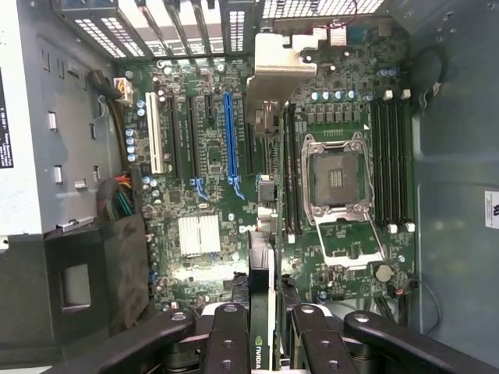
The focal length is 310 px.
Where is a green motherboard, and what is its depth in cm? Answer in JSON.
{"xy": [196, 195], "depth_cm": 34.3}
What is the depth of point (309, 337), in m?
0.084
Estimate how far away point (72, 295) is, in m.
0.214
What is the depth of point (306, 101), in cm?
34.1
